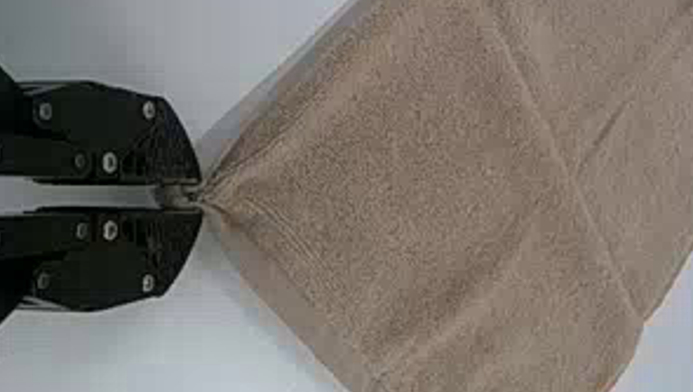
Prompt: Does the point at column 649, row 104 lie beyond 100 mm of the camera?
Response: yes

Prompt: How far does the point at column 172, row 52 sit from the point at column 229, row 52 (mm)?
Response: 22

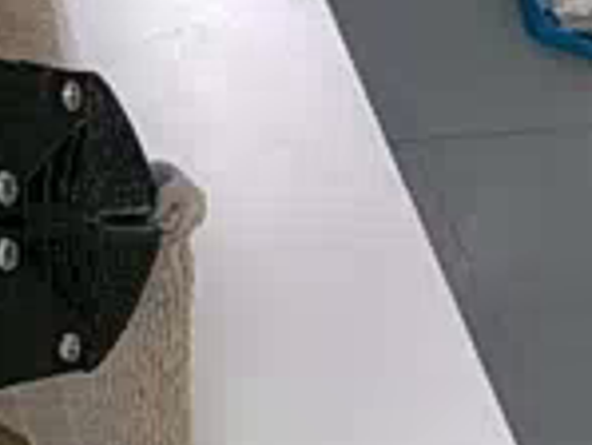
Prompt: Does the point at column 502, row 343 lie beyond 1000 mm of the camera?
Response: yes

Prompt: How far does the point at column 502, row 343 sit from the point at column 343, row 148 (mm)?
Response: 1148

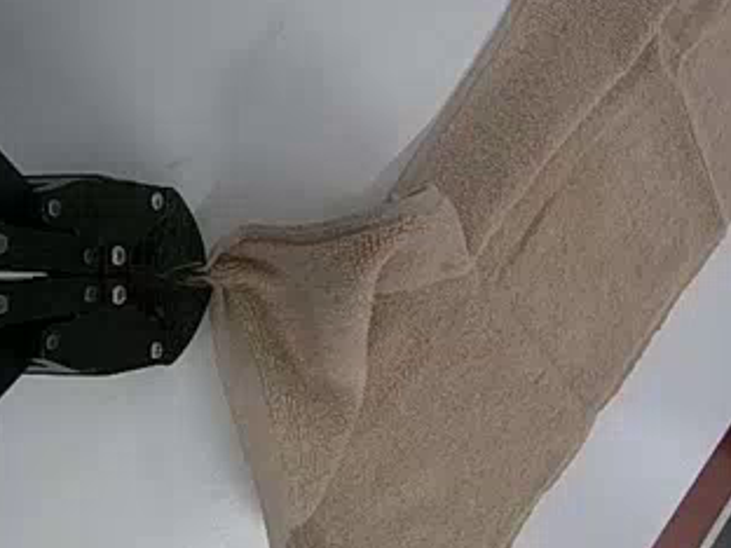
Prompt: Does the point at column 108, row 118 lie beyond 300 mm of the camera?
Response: no

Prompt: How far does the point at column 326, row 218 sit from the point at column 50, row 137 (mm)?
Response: 110

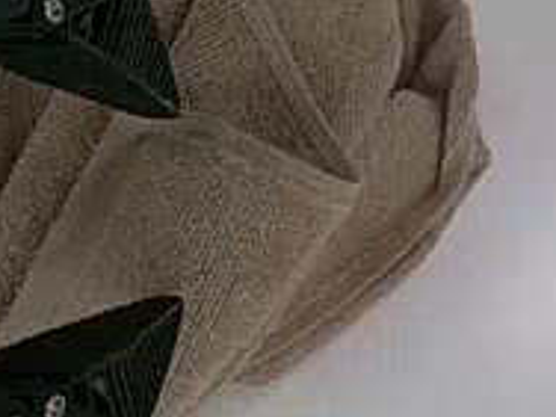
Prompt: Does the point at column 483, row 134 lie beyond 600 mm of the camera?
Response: no

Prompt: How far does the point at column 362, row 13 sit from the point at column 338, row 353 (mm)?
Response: 155

